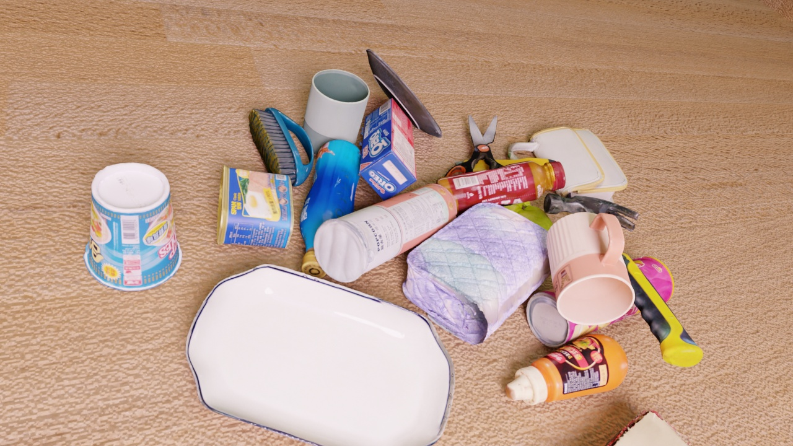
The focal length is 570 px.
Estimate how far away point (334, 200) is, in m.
0.69
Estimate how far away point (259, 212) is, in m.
0.66
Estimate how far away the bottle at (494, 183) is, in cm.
79.8
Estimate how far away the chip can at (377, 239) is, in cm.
69.2
